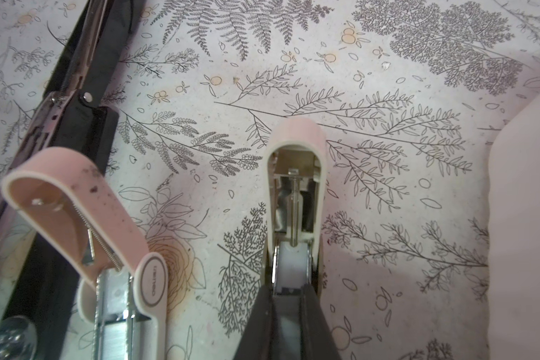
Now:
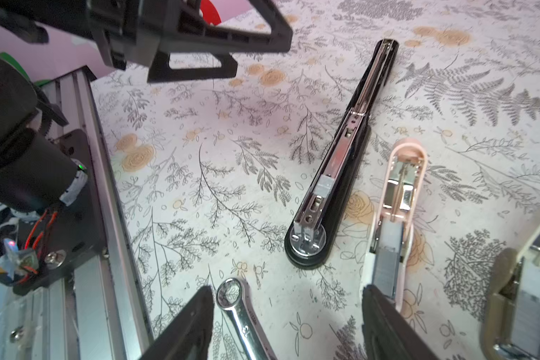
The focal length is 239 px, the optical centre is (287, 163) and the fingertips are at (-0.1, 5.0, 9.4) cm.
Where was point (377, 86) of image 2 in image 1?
[97, 38]
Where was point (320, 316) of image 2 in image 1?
out of view
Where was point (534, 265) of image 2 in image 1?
[292, 247]
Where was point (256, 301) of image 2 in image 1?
out of view
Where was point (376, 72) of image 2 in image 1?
[96, 16]
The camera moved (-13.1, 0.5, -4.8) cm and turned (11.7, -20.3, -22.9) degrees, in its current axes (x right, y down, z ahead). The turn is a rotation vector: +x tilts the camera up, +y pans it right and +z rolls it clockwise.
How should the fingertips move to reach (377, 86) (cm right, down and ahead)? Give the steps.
In image 1: (97, 38)
Lens distortion: small
Without the rotation = (97, 38) rotated by (-11.7, 20.3, 22.9) degrees = (255, 73)
Shift in x = 255 − 377 = -122 px
Pixels from centre = 255 − 287 = -32 px
Depth = (focal length × move right − pixels from centre × move ahead) ÷ shift = (239 × (-13.1) − (-32) × (-4.8)) ÷ (-122) = (-3130.9 − 153.6) ÷ (-122) = -3284.5 ÷ (-122) = 26.9 cm
Right of the camera ≈ 10.1 cm
Down from the camera ≈ -8.2 cm
From the fingertips = (right, down, depth) − fingertips = (10.1, -8.2, 26.9) − (-0.1, 5.0, 9.4) = (10.2, -13.2, 17.5) cm
Between the fingers? no
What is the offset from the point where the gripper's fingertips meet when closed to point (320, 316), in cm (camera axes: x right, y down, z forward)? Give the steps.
In image 1: out of view, so can't triangulate
Estimated depth ≈ 16.3 cm
Right of the camera ≈ 2.2 cm
Down from the camera ≈ 9.8 cm
From the fingertips = (right, down, depth) − fingertips = (2.2, 9.8, 16.3) − (-0.1, 5.0, 9.4) = (2.3, 4.8, 6.9) cm
Between the fingers? no
